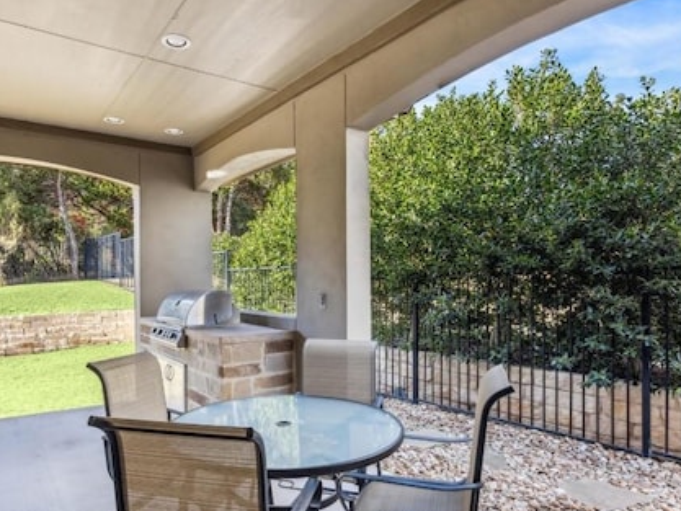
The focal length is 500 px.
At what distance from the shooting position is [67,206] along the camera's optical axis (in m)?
13.3

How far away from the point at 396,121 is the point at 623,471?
186 inches

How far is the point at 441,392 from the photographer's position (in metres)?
5.45

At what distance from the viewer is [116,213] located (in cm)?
1346

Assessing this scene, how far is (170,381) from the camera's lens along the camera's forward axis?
469 centimetres

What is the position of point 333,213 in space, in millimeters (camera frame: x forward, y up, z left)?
(3859, 319, 63)

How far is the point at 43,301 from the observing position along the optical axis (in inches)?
404

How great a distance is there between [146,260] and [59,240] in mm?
9144

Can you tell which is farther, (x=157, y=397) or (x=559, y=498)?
(x=559, y=498)

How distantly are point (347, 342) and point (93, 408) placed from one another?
350 cm

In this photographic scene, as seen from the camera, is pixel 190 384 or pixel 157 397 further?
pixel 190 384

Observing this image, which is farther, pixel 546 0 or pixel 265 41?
pixel 265 41

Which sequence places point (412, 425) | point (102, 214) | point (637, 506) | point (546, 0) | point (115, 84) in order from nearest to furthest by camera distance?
1. point (546, 0)
2. point (637, 506)
3. point (115, 84)
4. point (412, 425)
5. point (102, 214)

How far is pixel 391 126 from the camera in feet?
22.6

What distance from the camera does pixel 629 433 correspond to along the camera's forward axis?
4.23 meters

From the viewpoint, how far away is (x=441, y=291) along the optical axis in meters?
5.44

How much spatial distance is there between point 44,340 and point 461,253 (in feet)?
26.6

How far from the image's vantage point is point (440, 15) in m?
3.01

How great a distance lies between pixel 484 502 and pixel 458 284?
2553 millimetres

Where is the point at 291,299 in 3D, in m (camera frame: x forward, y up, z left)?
(6.57, -0.59, 0.67)

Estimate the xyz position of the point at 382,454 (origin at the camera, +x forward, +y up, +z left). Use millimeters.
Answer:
(1849, -745, -154)

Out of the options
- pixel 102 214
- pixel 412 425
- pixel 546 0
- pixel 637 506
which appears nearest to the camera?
pixel 546 0

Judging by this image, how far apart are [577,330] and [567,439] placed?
947 mm
